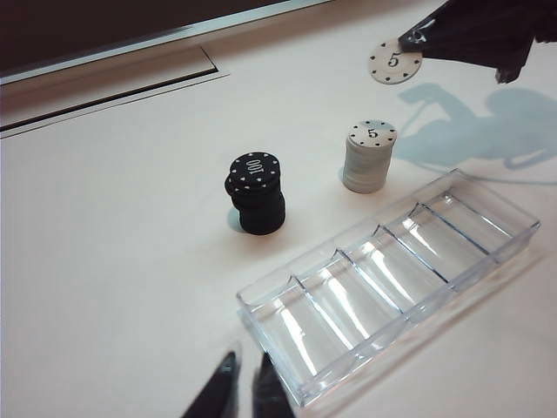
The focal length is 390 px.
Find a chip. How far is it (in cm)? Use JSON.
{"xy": [394, 62], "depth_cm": 28.5}
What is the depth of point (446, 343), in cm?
24.4
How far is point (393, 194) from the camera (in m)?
0.34
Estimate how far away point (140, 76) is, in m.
0.54
